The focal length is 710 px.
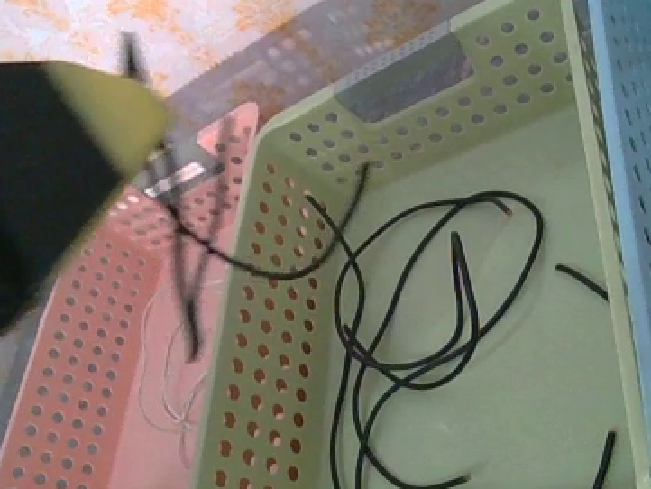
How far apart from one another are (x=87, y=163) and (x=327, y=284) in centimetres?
27.5

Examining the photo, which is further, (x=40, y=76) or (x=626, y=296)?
(x=626, y=296)

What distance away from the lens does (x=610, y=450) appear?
28.4cm

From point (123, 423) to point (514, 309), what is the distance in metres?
0.331

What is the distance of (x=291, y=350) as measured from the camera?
0.404 meters

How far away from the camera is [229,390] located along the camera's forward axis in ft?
1.208

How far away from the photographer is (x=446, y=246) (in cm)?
40.8

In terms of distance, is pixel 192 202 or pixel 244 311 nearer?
pixel 244 311

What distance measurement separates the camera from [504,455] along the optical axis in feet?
1.044

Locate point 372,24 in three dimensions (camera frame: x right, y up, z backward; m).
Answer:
(0.034, 0.155, -0.504)

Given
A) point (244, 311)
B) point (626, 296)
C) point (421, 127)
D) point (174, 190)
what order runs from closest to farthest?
point (626, 296), point (244, 311), point (421, 127), point (174, 190)

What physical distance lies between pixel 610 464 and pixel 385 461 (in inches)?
4.73

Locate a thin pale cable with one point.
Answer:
(177, 415)

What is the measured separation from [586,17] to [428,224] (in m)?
0.154

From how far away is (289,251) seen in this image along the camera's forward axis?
432 millimetres

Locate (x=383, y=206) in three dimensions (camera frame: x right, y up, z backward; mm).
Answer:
(38, 24, -460)

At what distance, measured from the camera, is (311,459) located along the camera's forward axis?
15.07 inches

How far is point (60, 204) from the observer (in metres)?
0.177
